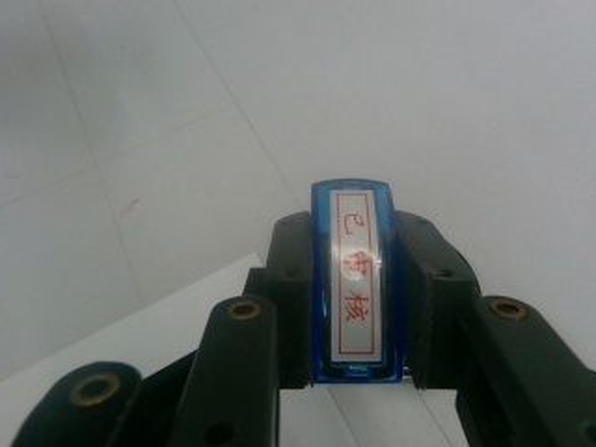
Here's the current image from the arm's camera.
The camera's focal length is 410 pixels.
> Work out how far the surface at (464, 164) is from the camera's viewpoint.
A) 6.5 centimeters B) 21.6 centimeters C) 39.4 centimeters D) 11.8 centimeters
B
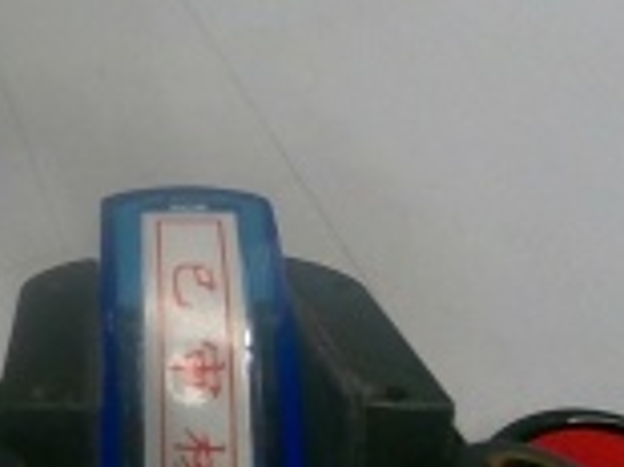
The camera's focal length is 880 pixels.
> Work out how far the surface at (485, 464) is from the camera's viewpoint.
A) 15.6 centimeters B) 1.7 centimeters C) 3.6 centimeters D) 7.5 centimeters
D
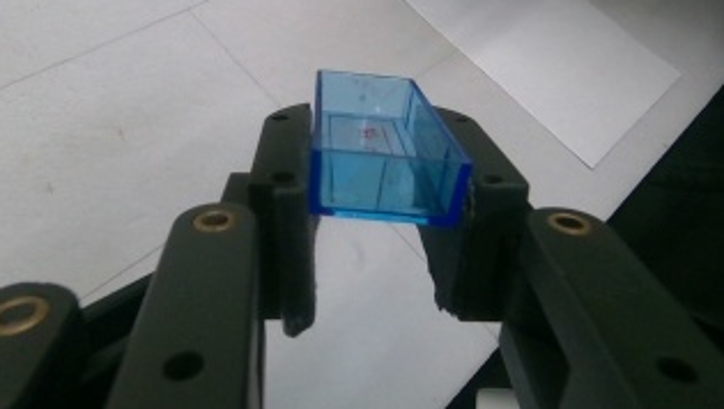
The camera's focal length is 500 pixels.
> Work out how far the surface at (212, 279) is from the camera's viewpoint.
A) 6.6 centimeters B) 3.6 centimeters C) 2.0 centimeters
A
